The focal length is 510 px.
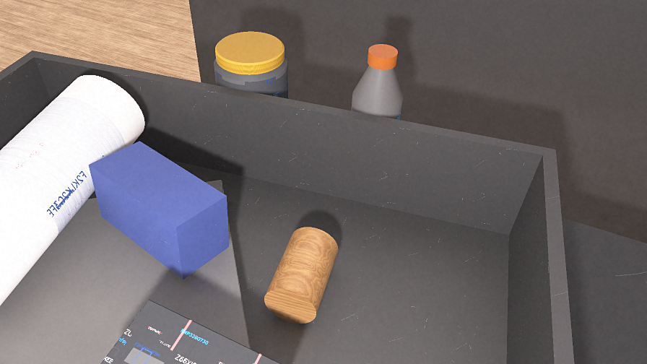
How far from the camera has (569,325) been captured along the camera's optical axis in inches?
13.91

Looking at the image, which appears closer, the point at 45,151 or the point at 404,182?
the point at 45,151

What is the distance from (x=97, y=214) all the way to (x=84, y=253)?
54mm

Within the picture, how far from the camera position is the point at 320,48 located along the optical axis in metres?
0.90

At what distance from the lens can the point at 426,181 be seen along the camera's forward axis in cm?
55.5

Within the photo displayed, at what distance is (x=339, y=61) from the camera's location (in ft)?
2.95

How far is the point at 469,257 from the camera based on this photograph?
1.791 feet

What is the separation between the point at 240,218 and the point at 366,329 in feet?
0.63

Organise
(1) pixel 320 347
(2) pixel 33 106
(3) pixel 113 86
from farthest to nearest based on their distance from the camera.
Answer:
(2) pixel 33 106 > (3) pixel 113 86 > (1) pixel 320 347

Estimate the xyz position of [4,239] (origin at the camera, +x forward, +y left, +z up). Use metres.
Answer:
(0.419, 0.263, -0.047)

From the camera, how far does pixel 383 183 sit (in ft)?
1.88

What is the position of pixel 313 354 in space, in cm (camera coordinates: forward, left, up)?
(45.7, 0.9, -15.5)

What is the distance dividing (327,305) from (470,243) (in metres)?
0.18

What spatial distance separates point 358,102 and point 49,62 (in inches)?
14.43

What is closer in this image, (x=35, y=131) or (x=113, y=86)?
(x=35, y=131)

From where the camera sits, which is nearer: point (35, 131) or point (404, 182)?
point (35, 131)

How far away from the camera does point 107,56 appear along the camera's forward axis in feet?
8.80

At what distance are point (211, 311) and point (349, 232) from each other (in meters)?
0.18

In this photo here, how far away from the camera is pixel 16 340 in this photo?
42.7 centimetres

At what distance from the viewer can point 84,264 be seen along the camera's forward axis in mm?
487

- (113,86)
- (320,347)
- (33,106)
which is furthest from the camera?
(33,106)

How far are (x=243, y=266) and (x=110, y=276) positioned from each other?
0.13 meters

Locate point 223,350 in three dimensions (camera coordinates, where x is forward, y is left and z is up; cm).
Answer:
(35.8, 7.0, -11.9)
